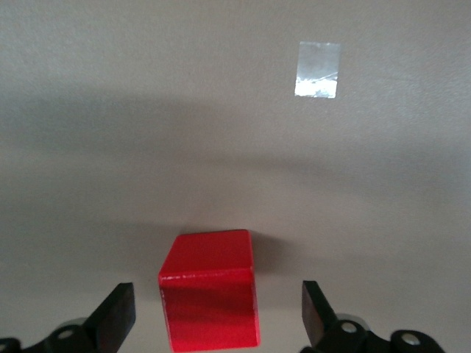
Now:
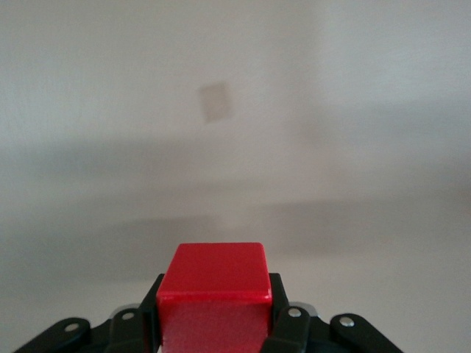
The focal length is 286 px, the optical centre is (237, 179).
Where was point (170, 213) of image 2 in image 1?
[209, 207]
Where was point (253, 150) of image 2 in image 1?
[345, 151]
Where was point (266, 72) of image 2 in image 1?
[398, 49]
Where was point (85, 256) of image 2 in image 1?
[80, 234]
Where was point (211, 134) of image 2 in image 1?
[296, 115]
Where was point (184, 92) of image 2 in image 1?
[278, 45]
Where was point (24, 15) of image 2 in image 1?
out of view
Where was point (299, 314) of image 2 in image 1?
on the gripper
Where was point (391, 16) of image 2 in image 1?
out of view
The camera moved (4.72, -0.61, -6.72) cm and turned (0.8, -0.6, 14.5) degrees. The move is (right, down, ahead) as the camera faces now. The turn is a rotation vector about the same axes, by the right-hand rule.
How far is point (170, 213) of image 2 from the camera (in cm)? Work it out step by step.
Same point in image 1: (209, 207)
Lens distortion: small
Corrected for the turn = (209, 207) rotated by (-0.8, 0.6, -14.5) degrees = (220, 217)
Shift in x = 220 - 170 = 50 px
Pixels from centre = 220 - 237 = -17 px
Depth = (focal length × move right - pixels from centre × move ahead) / shift = (286 × 4.72 - (-17) × (-6.72)) / 50 = (1349.92 - 114.24) / 50 = 1235.68 / 50 = 24.7 cm
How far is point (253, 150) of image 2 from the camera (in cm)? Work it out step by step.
Same point in image 1: (345, 151)
Lens distortion: small
Corrected for the turn = (345, 151) rotated by (-0.8, 0.6, -14.5) degrees = (338, 128)
Shift in x = 338 - 253 = 85 px
Pixels from centre = 338 - 237 = 101 px
Depth = (focal length × move right - pixels from centre × move ahead) / shift = (286 × 4.72 - 101 × (-6.72)) / 85 = (1349.92 - (-678.72)) / 85 = 2028.64 / 85 = 23.9 cm
